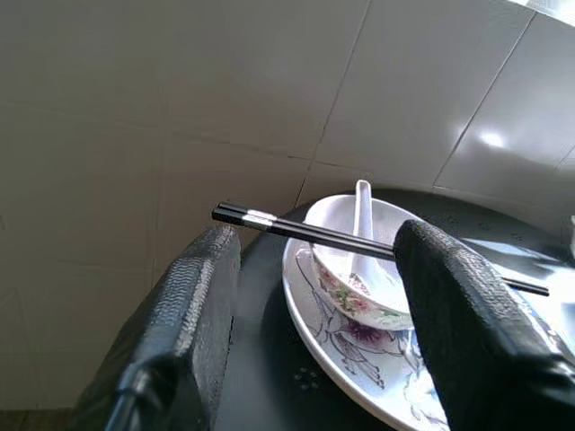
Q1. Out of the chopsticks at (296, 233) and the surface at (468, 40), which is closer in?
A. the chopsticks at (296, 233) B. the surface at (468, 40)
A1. A.

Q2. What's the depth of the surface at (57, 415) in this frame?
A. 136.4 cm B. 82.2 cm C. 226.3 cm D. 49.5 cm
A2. B.

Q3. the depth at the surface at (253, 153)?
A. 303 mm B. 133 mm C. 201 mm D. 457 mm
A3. D.

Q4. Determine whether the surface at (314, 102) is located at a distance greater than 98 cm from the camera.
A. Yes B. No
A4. B.

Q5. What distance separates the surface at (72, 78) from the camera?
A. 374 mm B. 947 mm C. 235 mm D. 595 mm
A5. A.

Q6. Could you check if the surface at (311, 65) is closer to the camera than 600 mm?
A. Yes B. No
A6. A.

